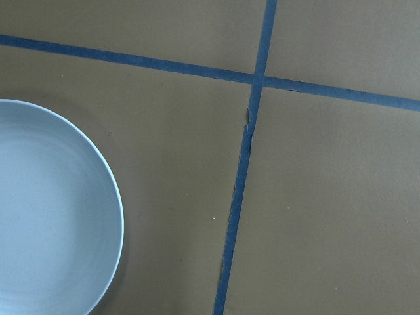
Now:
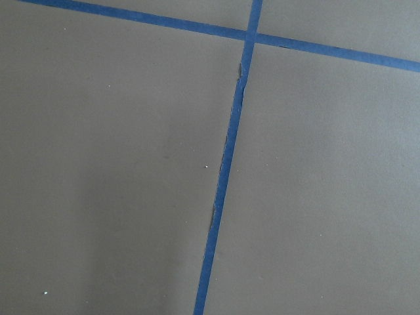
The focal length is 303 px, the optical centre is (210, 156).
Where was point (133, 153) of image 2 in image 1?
[137, 206]
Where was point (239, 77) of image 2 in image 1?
[247, 123]
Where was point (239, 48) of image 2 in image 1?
[247, 93]
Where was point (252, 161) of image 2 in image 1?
[262, 212]
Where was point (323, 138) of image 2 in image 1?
[337, 187]
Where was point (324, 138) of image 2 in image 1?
[338, 186]
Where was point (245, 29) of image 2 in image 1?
[252, 72]
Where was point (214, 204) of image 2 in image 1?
[222, 257]
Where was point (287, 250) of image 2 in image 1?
[300, 304]
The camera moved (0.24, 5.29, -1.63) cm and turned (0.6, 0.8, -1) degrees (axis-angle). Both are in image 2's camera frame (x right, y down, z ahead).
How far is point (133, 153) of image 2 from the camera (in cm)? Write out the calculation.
In image 1: (137, 206)
Lens distortion: small
With the camera's turn undone = (137, 206) rotated by (-0.6, -0.8, 1) degrees = (131, 208)
Parallax in y = 208 − 153 = 55 px
Pixels from centre = 208 − 156 = 52 px
Depth = (focal length × move down − pixels from centre × move ahead) / parallax = (303 × 5.29 − 52 × (-1.63)) / 55 = (1602.87 − (-84.76)) / 55 = 1687.63 / 55 = 30.7 cm
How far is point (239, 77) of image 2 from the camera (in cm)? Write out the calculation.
In image 1: (247, 123)
Lens distortion: small
With the camera's turn undone = (247, 123) rotated by (-0.6, -0.8, 1) degrees = (243, 127)
Parallax in y = 127 − 77 = 50 px
Pixels from centre = 127 − 156 = -29 px
Depth = (focal length × move down − pixels from centre × move ahead) / parallax = (303 × 5.29 − (-29) × (-1.63)) / 50 = (1602.87 − 47.27) / 50 = 1555.6 / 50 = 31.1 cm
